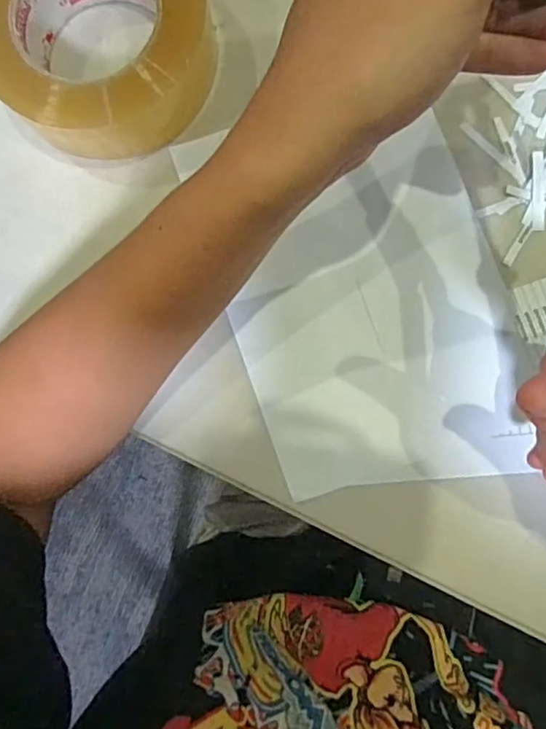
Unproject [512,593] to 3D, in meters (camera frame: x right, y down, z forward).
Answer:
(0.126, 0.120, 0.322)

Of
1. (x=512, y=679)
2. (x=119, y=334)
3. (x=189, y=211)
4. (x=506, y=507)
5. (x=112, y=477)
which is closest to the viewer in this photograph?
(x=189, y=211)

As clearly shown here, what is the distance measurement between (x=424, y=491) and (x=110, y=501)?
862 millimetres

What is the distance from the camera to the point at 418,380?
321 millimetres

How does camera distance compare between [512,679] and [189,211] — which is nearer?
[189,211]

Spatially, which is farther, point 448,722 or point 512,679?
point 512,679

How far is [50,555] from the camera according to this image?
1.035m

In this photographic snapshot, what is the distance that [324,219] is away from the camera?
0.324m

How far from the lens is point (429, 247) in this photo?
0.322m

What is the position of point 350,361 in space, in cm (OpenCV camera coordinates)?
(4.3, -0.2, 32.4)

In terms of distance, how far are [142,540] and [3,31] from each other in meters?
0.927

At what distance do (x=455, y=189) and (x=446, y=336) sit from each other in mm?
84

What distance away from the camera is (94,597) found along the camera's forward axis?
3.409 feet

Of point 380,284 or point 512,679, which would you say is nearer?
point 380,284

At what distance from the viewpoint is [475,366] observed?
0.321 meters

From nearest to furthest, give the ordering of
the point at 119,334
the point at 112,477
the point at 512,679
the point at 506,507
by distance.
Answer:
the point at 119,334 → the point at 506,507 → the point at 512,679 → the point at 112,477

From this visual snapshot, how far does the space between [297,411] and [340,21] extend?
20.5 cm

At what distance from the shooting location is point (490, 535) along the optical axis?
0.322 metres

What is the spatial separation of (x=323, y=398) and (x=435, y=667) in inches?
6.93

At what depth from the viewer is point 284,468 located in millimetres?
323

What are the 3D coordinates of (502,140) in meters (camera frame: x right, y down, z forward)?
(0.132, -0.129, 0.323)

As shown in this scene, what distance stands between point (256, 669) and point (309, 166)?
25.9 centimetres

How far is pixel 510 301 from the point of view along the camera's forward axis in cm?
32.1
